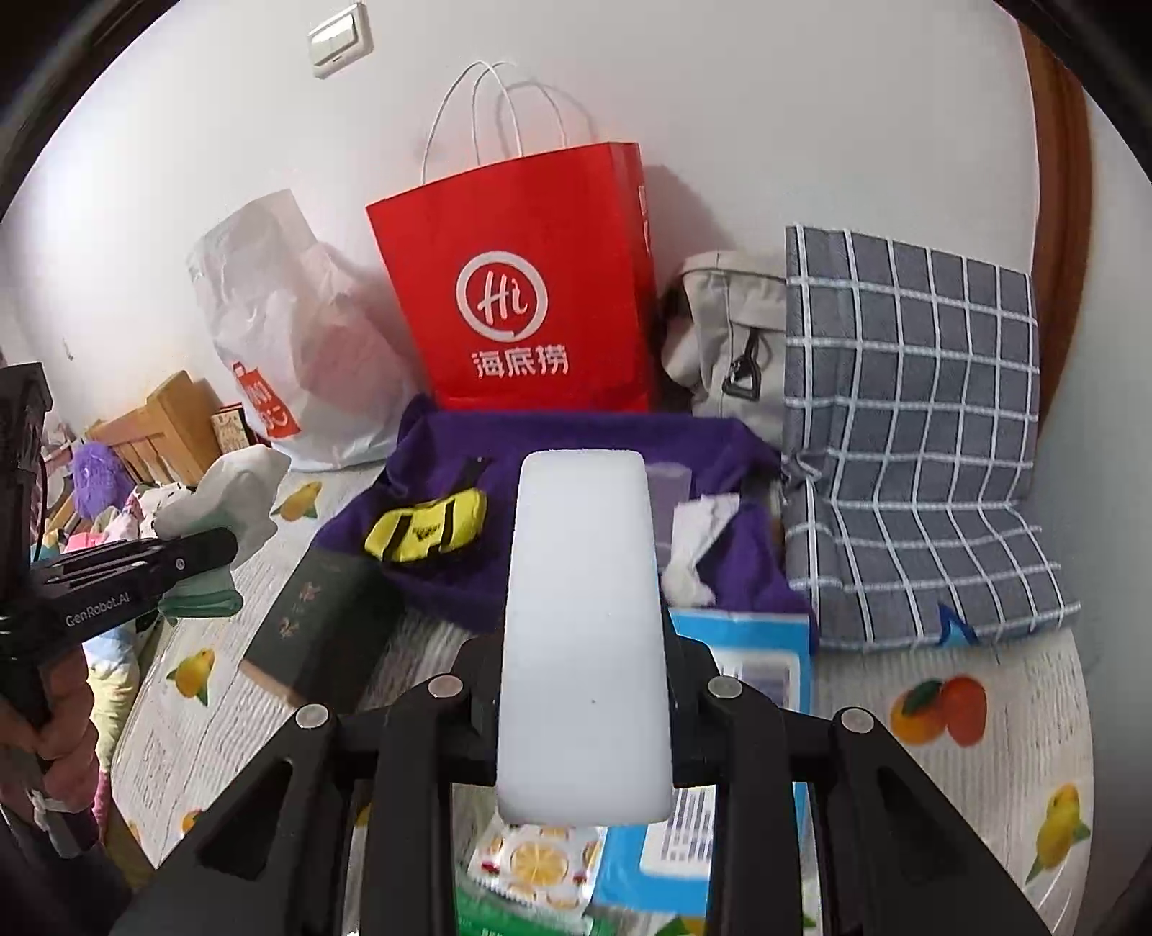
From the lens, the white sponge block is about 8.1 centimetres away.
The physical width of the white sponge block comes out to 3.1 centimetres.
